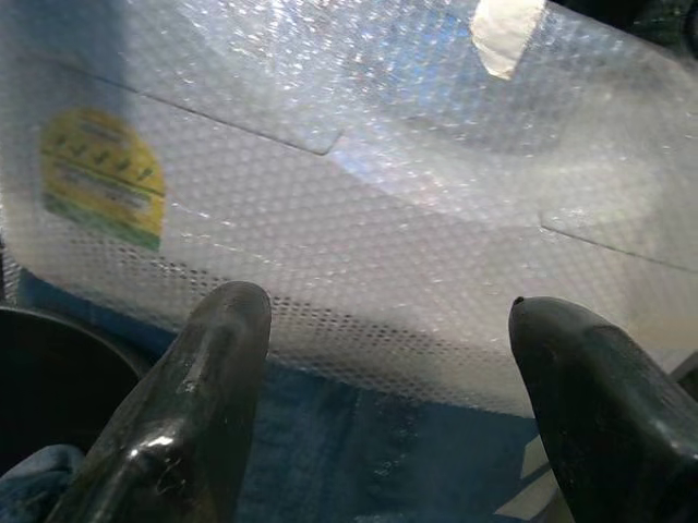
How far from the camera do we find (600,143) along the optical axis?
266 mm

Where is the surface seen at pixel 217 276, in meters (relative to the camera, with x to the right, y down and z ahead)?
(-0.093, 0.012, 0.301)

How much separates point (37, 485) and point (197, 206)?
0.24m

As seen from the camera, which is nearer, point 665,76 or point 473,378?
point 665,76

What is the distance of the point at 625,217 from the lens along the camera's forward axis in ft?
0.95

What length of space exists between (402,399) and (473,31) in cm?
27.7

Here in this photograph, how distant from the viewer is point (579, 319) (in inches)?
3.14

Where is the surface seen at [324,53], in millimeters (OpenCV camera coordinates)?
(-16, -111, 236)

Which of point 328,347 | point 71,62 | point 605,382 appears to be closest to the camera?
point 605,382

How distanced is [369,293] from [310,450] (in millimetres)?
172

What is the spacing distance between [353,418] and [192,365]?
33.3 cm

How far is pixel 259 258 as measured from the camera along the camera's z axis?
291 millimetres

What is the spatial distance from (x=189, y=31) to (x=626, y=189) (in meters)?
0.28

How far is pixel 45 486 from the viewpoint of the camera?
0.32m

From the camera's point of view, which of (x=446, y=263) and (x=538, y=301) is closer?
(x=538, y=301)

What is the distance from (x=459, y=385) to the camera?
1.188ft

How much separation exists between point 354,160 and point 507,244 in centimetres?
11.4

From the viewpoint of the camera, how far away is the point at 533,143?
0.26 metres

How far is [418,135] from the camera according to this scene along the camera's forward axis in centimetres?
25.4

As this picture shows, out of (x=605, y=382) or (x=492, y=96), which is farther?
(x=492, y=96)

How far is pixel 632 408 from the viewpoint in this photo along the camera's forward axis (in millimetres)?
61

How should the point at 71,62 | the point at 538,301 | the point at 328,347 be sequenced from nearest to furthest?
the point at 538,301
the point at 71,62
the point at 328,347

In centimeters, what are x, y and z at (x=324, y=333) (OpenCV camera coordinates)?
(-2.2, 5.5, 32.3)
